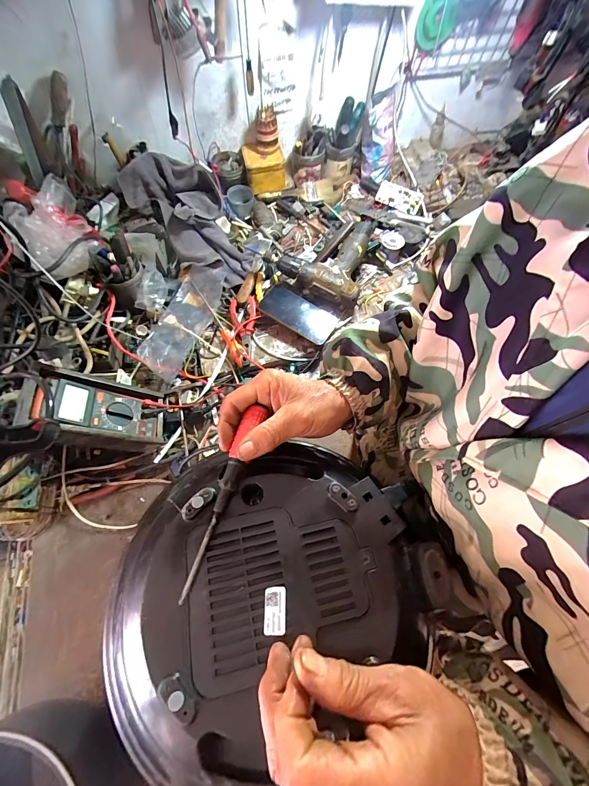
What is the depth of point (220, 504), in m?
0.280
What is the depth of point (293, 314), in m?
0.688
